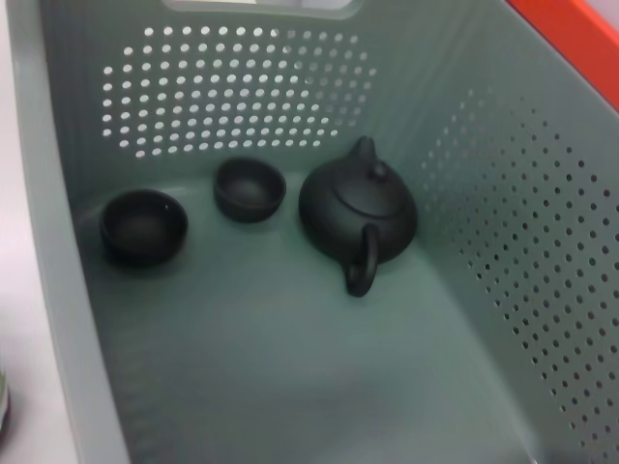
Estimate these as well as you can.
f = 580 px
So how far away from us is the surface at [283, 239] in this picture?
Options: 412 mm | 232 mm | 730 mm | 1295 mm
412 mm

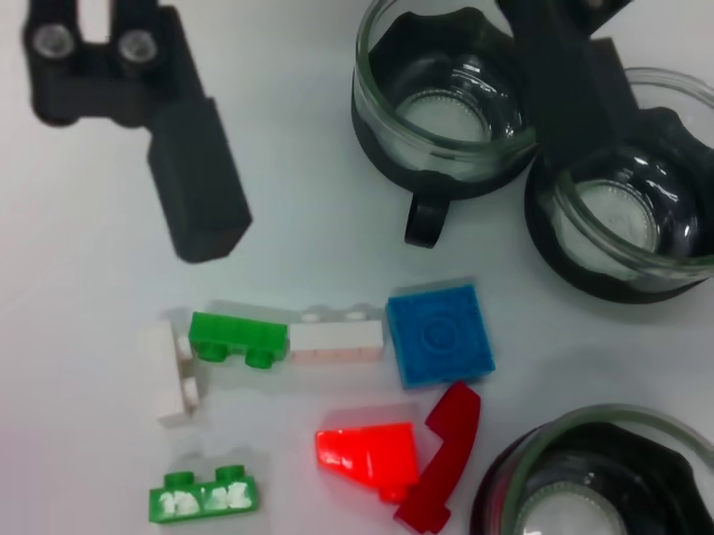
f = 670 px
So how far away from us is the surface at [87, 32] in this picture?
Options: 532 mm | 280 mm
280 mm

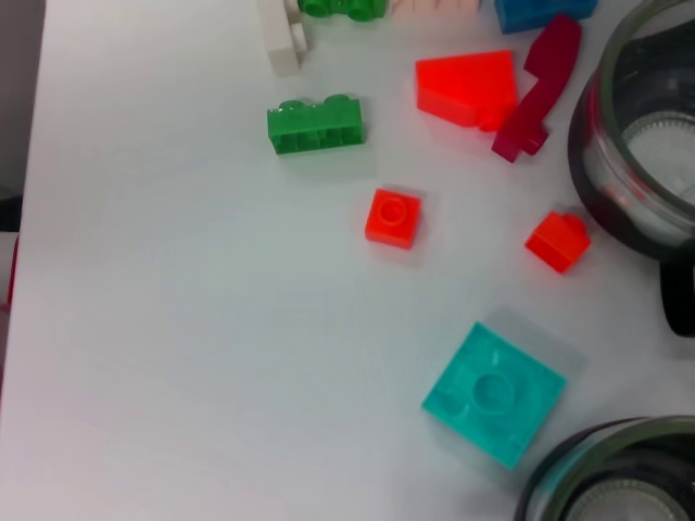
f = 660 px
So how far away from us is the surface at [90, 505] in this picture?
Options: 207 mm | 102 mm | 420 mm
207 mm

